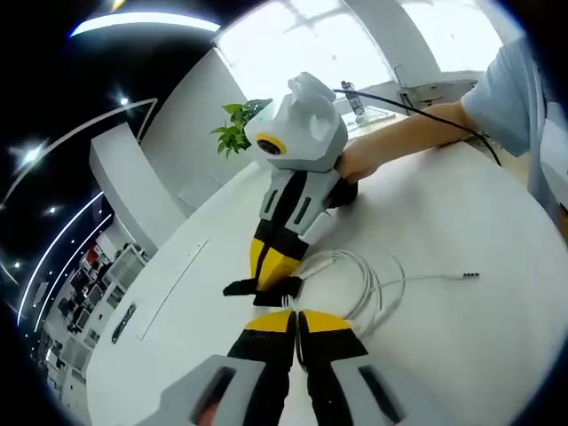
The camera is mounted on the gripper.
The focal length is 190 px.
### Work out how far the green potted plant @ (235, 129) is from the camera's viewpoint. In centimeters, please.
74.0cm

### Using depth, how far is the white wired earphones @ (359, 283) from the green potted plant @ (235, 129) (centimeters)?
82.5cm

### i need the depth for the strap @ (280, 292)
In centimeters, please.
17.0cm

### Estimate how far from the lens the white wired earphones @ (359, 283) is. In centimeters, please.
13.9cm

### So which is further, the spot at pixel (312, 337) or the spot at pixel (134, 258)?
the spot at pixel (134, 258)

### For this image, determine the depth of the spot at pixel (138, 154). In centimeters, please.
184.5cm

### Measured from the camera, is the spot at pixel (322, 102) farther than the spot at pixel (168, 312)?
no

